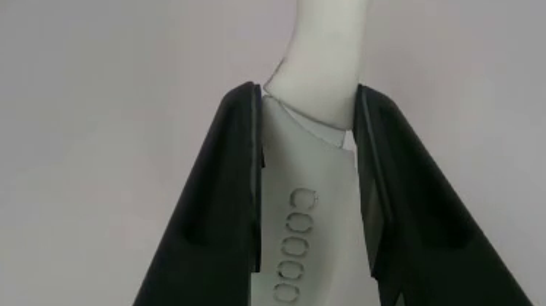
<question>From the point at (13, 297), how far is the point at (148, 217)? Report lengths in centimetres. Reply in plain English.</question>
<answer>The direct distance between the point at (13, 297) and the point at (148, 217) works out to 7.6 centimetres.</answer>
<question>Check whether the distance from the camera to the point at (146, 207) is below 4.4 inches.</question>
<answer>No.</answer>
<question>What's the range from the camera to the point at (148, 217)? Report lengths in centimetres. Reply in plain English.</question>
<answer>The camera is separated from the point at (148, 217) by 26.3 centimetres.</answer>
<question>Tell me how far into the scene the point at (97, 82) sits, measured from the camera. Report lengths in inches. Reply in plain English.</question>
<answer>The point at (97, 82) has a depth from the camera of 10.8 inches.</answer>
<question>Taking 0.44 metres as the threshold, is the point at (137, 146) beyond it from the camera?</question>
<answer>No.</answer>
